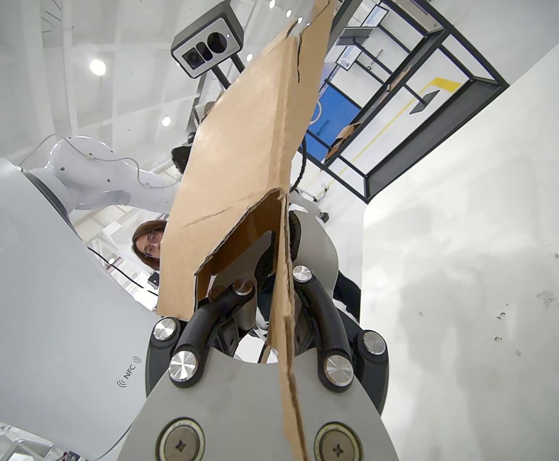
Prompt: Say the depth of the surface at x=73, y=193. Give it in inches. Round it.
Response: 14

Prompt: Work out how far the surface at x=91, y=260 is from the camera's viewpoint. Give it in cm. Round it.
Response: 30

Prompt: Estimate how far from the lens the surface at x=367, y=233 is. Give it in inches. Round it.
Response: 16

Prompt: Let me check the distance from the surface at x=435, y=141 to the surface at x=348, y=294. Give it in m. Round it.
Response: 0.76

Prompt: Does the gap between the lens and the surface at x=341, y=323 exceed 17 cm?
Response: Nope.

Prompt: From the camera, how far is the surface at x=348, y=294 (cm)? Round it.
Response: 89

